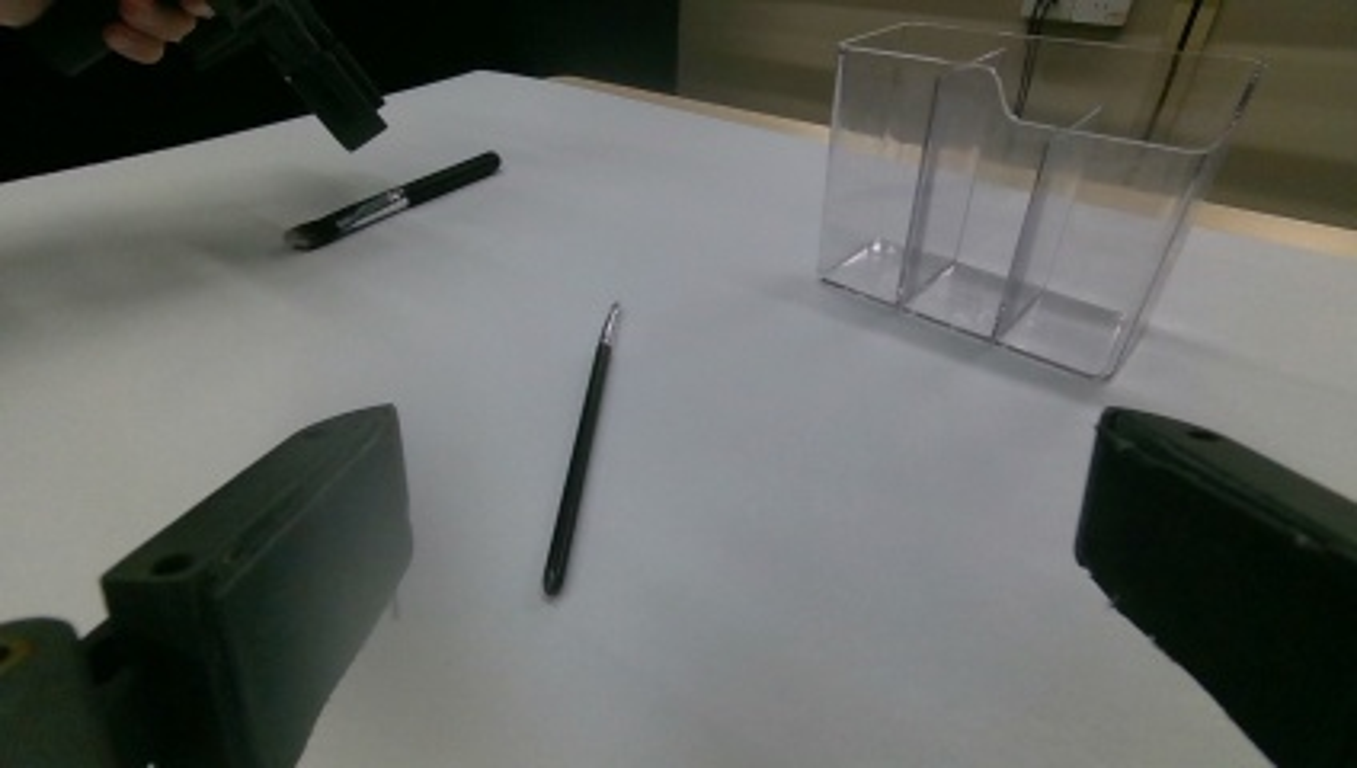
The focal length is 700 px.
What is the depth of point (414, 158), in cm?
46.9
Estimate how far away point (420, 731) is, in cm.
15.7
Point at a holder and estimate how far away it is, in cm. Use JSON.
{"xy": [1028, 148], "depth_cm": 23.0}
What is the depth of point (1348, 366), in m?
0.258
